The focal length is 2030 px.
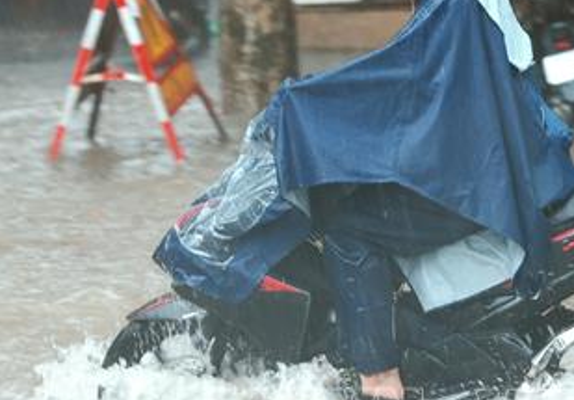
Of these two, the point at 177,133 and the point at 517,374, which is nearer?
the point at 517,374

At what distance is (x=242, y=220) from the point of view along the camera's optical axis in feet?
18.2

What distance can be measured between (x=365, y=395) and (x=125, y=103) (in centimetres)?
824

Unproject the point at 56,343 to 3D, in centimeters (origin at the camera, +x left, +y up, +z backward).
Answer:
(84, -52, -753)

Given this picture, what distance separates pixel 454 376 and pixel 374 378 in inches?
9.4

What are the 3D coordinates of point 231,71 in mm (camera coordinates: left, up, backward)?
(336, 774, -12293)

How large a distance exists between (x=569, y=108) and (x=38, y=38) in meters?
8.55

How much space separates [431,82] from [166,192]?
5.01 meters

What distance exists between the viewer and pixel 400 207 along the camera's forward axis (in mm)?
5458

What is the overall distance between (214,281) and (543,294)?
90 cm

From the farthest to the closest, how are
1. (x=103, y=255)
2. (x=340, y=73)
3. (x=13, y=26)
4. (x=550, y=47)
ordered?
(x=13, y=26)
(x=550, y=47)
(x=103, y=255)
(x=340, y=73)

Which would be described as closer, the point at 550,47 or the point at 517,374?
the point at 517,374

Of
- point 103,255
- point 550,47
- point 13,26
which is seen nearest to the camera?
point 103,255

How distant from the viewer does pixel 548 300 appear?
18.3 ft

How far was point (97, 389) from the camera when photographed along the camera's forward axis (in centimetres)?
618

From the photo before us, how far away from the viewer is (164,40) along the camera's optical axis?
440 inches

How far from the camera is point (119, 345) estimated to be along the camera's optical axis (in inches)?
240

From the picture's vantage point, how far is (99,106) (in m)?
11.9

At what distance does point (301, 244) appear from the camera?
5.62 m

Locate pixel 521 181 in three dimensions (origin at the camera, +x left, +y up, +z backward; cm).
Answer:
(-63, 5, -541)

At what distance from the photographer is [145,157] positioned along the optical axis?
1136 centimetres

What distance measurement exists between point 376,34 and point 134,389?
1053cm

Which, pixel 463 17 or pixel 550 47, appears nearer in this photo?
pixel 463 17
